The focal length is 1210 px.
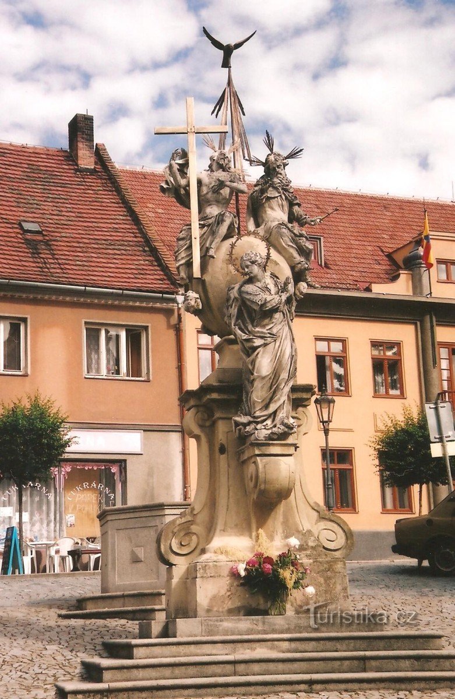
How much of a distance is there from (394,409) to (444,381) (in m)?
1.95

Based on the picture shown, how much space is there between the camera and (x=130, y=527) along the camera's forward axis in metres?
15.0

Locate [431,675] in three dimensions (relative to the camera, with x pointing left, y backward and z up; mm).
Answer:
(-1565, -9289, -2495)

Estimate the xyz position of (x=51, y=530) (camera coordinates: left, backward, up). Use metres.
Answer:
(3.95, -27.25, -4.06)

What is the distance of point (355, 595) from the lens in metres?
16.0

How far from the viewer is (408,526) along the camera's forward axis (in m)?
19.9

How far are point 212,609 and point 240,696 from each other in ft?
5.59

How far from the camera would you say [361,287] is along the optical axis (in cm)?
3266

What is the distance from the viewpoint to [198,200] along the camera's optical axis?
1227 cm

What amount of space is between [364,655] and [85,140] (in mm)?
24918

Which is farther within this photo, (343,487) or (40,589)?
(343,487)

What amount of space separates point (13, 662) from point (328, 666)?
287cm

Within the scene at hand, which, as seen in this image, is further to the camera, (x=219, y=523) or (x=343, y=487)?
(x=343, y=487)

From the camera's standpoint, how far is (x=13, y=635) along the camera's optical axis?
12.2 m

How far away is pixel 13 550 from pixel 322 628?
13936 millimetres

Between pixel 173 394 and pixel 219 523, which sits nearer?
pixel 219 523

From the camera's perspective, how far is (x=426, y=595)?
16.1m

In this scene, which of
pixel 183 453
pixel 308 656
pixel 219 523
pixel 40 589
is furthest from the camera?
pixel 183 453

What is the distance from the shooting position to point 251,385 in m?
11.1

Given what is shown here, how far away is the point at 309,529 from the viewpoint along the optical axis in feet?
36.4

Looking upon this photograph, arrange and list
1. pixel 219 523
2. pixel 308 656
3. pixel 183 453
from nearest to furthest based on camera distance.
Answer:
pixel 308 656
pixel 219 523
pixel 183 453

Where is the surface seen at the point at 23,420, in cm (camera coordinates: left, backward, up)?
(416, -2478, -146)

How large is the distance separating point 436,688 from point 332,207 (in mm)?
28207
